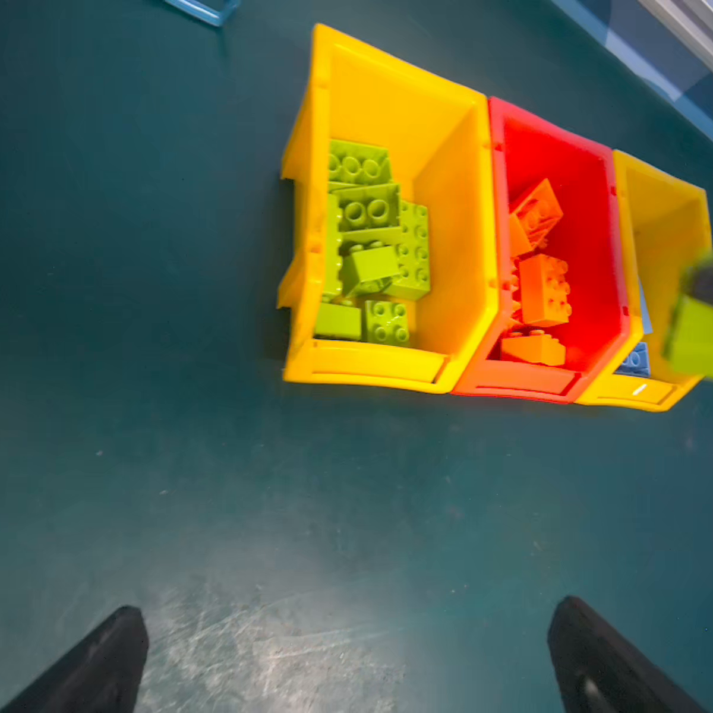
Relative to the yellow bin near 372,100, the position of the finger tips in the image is lower.
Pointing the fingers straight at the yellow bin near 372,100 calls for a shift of 2 centimetres to the right and 12 centimetres up.
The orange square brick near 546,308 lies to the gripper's right.
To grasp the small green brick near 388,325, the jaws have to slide right.
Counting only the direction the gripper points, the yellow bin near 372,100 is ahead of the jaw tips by 24 centimetres.
